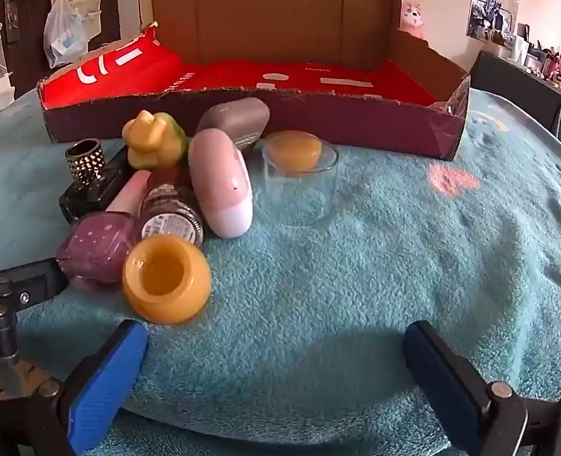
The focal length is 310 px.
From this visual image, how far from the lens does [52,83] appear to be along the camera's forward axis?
206 millimetres

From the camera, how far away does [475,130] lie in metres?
0.277

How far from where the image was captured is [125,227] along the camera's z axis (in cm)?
12.5

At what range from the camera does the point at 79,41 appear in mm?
819

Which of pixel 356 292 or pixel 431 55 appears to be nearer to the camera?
pixel 356 292

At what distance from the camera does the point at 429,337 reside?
0.294 ft

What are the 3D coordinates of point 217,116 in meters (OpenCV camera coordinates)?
(-0.033, -0.059, 0.151)

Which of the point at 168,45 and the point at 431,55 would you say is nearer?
the point at 431,55

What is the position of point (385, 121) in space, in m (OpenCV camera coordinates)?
(0.073, -0.074, 0.195)

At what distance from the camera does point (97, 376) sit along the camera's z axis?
0.068 m

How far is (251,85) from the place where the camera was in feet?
1.039

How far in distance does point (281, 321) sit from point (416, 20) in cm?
147.8

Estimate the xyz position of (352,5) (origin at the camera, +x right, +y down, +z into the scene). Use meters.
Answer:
(0.099, -0.307, 0.335)

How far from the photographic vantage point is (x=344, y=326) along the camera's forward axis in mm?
112

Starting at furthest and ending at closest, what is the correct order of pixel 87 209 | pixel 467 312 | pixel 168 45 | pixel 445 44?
1. pixel 445 44
2. pixel 168 45
3. pixel 87 209
4. pixel 467 312

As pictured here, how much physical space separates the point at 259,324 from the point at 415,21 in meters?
1.479

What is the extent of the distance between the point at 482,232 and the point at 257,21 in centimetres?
39.5

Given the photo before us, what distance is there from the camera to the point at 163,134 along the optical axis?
160 mm

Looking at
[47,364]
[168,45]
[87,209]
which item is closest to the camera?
[47,364]

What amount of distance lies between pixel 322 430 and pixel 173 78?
1.346ft

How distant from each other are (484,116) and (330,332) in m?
0.385

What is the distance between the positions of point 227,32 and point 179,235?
38.6 centimetres

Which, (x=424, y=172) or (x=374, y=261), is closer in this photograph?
(x=374, y=261)
